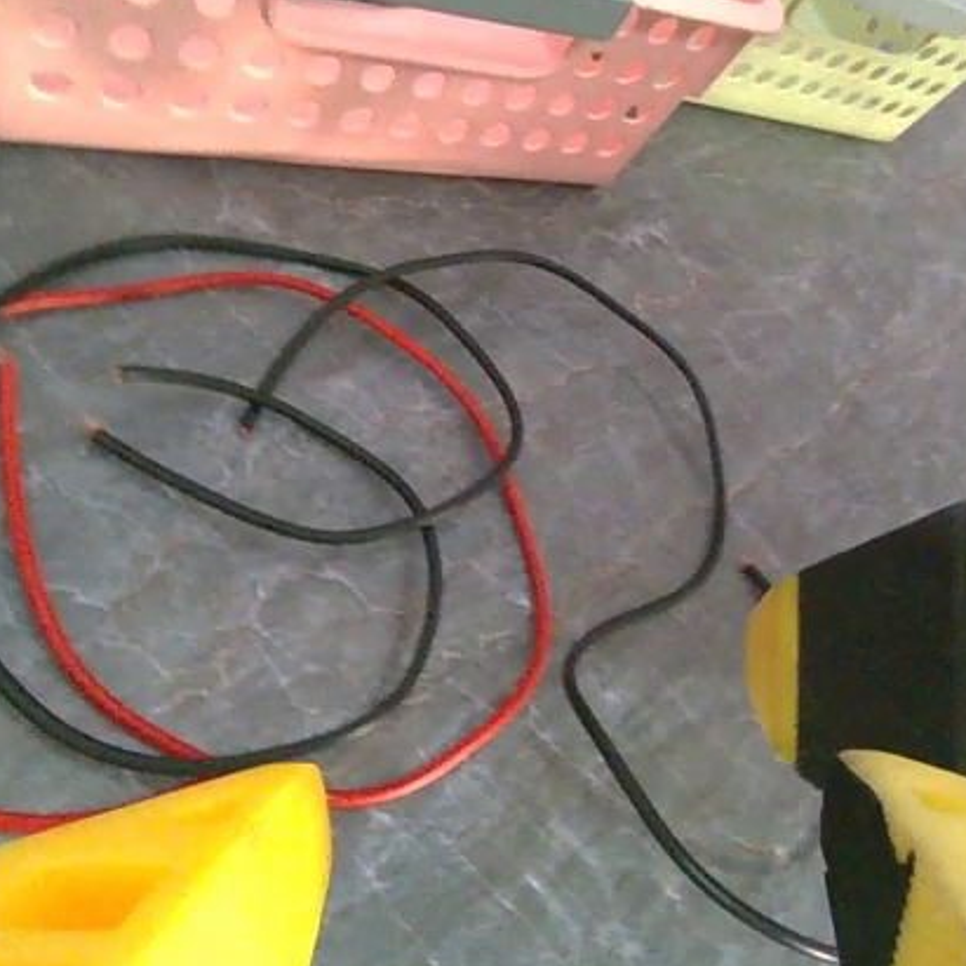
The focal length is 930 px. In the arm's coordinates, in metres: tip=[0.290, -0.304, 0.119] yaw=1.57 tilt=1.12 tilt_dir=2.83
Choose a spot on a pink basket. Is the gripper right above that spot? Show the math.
Pink basket: pixel (363, 38)
Spot straight below the gripper: (279, 922)
Error right in the image ≈ -0.026 m (measured in the arm's xy plane; from this camera angle, the point appears right of the landing spot)
Error up in the image ≈ 0.181 m
Image right, in the arm's axes = (cos(yaw), sin(yaw)) = (cos(1.57), sin(1.57)) = (0.001, 1.000)
Image up, in the arm's axes = (-sin(yaw), cos(yaw)) = (-1.000, 0.001)
Move = error right × image right + error up × image up = -0.026 × (0.001, 1.000) + 0.181 × (-1.000, 0.001) = (-0.181, -0.026) m
New position = tip + move = (0.290, -0.304) + (-0.181, -0.026) = (0.109, -0.330) m
Distance to move = √((-0.181)² + (-0.026)²) = 0.183 m
Lined up (within 0.02 m)? 0.183 ≥ 0.02, so no
